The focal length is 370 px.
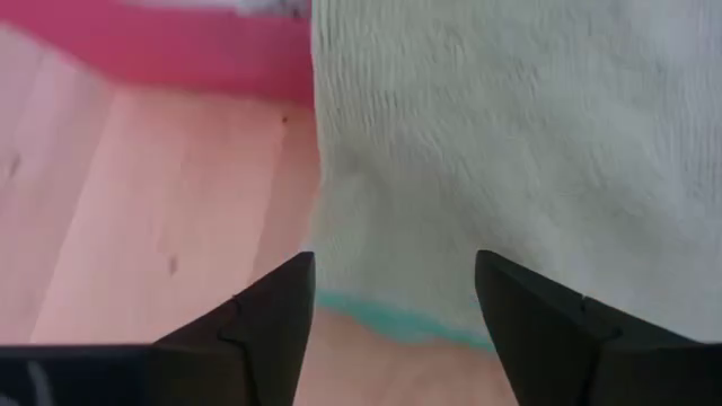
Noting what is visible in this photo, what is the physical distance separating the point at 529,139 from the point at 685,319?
0.097 meters

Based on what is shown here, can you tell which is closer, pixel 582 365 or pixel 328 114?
pixel 582 365

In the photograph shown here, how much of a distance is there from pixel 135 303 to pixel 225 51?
11.8 centimetres

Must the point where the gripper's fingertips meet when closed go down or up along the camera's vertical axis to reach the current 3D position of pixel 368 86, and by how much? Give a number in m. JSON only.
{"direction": "up", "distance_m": 0.059}

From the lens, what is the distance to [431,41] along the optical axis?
0.401 feet

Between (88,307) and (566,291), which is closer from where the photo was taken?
(566,291)

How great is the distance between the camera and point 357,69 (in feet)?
0.397

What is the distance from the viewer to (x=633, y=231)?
0.142m

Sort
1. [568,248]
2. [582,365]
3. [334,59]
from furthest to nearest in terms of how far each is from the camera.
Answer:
[568,248]
[334,59]
[582,365]

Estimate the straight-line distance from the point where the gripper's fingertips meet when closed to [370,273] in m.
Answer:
0.037

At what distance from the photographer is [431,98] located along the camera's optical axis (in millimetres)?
125

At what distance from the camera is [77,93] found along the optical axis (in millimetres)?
189

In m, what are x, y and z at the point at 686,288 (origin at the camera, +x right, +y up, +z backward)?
(0.129, -0.033, -0.144)

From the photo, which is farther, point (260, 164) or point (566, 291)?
point (260, 164)

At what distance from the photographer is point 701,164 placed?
0.141 meters

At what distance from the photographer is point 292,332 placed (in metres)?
0.082

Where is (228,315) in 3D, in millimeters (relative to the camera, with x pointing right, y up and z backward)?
(-25, -20, -67)

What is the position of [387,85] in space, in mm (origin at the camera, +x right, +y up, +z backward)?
(8, 41, -122)

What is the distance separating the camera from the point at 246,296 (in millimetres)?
75

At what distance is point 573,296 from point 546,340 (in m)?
0.011

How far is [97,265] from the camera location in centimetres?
16.8

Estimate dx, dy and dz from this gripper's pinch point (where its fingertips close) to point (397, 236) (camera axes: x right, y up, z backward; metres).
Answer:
(0.003, 0.008, -0.033)

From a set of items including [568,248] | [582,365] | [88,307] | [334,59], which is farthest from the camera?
[88,307]

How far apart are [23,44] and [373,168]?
0.698 ft

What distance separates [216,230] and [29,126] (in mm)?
117

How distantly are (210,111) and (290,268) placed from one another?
0.125 meters

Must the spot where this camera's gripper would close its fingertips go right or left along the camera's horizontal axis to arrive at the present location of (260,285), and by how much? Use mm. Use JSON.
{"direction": "left", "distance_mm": 33}
